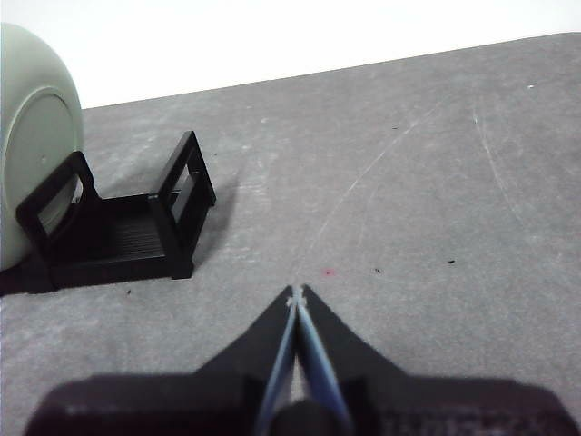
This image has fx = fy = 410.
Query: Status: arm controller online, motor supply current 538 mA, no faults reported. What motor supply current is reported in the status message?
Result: 538 mA
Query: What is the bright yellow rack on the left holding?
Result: The rack on the left is black rather than yellow, and it appears to be holding a pale green, round dish.
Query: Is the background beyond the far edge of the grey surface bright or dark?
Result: Bright
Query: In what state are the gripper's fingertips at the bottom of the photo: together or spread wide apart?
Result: Together at the tips
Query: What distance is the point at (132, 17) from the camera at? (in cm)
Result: 70.4cm
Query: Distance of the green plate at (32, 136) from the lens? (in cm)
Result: 31.3cm
